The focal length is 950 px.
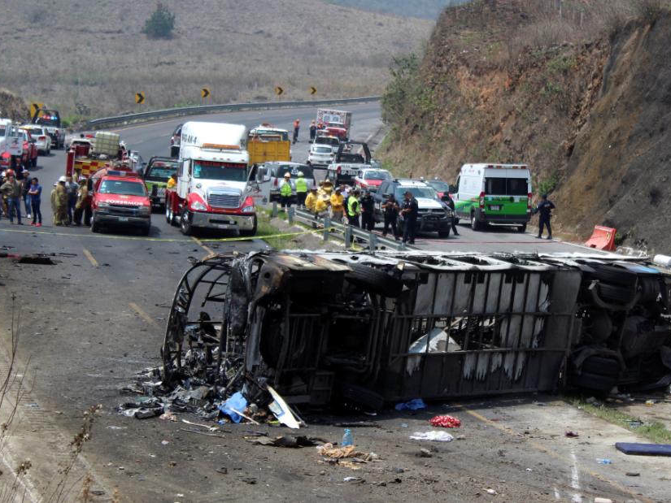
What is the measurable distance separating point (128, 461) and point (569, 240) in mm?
26438

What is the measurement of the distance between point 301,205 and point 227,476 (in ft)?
96.2

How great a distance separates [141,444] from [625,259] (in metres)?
9.44

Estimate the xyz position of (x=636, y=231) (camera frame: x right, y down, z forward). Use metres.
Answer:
(9.89, -0.64, 31.08)

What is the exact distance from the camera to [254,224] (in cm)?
3083

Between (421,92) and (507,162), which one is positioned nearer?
(507,162)

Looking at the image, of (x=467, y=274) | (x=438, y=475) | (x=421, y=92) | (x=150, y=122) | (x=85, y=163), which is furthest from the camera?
(x=150, y=122)

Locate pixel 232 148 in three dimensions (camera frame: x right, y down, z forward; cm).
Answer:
(-361, -361, 3303)

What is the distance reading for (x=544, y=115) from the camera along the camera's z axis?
43379 millimetres

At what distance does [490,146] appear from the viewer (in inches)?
1855

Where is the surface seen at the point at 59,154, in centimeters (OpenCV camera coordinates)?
(-1788, -628, 6127)

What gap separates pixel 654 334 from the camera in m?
15.4

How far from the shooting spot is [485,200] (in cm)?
3481

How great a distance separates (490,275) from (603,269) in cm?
224

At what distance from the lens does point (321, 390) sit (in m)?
12.7

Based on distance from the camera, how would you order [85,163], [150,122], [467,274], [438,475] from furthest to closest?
[150,122]
[85,163]
[467,274]
[438,475]

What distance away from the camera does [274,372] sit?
1219 cm

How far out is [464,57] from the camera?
55784mm

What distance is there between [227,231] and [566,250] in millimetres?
11211

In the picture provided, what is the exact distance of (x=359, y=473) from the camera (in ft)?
33.3

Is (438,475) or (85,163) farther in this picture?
(85,163)

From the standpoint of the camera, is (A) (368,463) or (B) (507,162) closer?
(A) (368,463)

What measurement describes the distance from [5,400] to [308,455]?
414 centimetres
